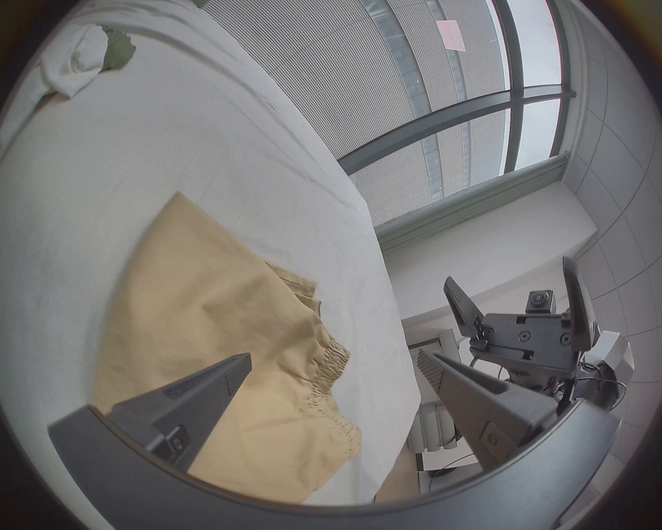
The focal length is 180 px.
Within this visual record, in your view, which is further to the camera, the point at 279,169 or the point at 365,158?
the point at 365,158

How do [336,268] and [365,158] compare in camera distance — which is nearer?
[336,268]

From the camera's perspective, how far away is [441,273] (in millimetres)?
1558

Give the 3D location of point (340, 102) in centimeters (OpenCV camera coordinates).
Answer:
(5.8, -97.9, 83.4)

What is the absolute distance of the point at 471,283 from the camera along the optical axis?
141.8cm

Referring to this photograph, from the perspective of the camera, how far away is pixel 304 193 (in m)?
0.398

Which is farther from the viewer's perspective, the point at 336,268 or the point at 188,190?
the point at 336,268

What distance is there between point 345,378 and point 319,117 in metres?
1.270

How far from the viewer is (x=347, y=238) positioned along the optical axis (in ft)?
1.851

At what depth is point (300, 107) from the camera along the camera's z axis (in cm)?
82.3

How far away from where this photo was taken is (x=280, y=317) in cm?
15.0

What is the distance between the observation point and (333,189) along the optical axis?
644mm

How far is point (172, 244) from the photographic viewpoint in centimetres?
9.4

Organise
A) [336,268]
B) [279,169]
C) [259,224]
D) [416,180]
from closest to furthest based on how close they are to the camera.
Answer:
[259,224], [279,169], [336,268], [416,180]

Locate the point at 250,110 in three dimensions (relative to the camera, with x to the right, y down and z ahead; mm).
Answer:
(-180, -348, 299)

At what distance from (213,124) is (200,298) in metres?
0.272

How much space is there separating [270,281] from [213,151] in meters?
0.205

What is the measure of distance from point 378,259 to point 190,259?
892 millimetres

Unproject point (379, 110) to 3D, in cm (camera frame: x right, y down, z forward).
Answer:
(31.1, -99.6, 90.1)

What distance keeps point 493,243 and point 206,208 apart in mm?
2149

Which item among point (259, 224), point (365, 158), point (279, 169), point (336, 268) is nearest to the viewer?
point (259, 224)

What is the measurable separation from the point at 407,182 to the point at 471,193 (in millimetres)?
643

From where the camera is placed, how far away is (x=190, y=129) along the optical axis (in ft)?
0.520
